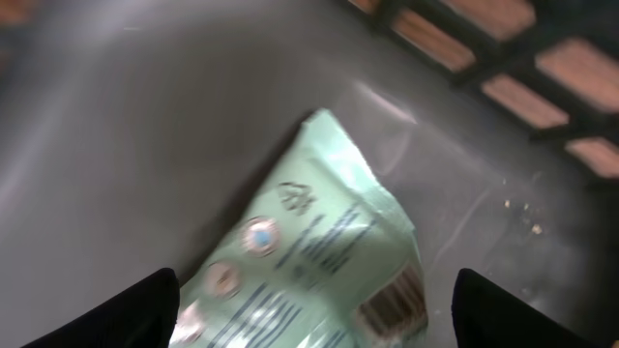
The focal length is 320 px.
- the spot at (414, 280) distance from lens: 12.0 cm
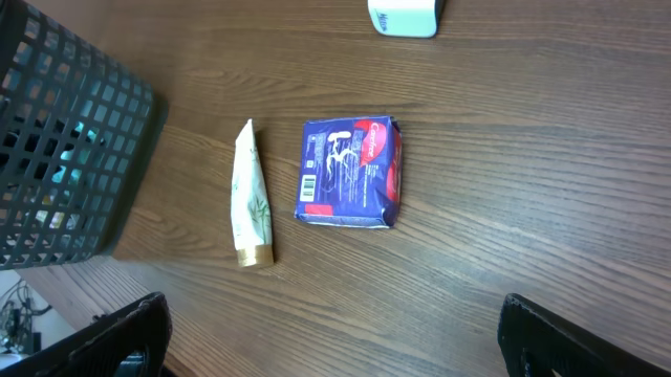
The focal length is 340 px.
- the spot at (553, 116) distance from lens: 37.1 cm
